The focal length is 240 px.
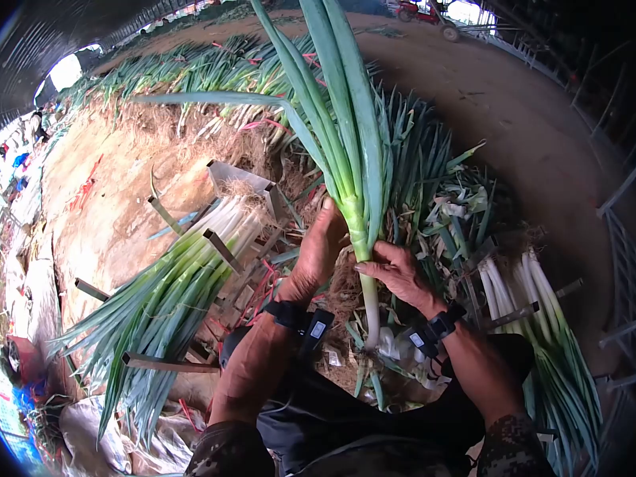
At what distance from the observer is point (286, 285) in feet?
1.184

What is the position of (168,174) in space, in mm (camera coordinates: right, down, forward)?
(-932, -395, 1279)

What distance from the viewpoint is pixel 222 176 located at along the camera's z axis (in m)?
0.856

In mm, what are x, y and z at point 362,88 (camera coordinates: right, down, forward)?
(58, -194, 270)

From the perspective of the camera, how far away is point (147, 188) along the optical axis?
4.103ft

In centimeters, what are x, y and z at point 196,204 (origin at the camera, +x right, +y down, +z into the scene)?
(-62.1, -17.5, 113.1)

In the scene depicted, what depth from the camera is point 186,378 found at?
28.84 inches

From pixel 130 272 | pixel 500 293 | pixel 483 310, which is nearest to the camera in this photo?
pixel 500 293

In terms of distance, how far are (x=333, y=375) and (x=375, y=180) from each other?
2.318 ft

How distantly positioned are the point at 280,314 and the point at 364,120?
11.53 inches

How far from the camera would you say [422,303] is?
33.3cm

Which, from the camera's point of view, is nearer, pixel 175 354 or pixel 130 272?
pixel 175 354

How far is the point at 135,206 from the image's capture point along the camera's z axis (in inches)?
46.36

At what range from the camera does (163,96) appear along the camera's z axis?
295 millimetres

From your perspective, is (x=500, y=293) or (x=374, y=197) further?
(x=500, y=293)

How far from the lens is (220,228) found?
2.455 feet

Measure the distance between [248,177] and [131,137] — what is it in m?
1.656

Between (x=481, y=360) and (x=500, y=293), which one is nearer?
(x=481, y=360)

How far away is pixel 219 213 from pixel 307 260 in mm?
576

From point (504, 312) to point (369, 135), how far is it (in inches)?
26.94

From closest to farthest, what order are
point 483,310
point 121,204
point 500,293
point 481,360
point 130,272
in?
point 481,360
point 500,293
point 483,310
point 130,272
point 121,204

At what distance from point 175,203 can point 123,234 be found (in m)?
0.409

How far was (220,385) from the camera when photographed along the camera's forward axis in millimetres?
282
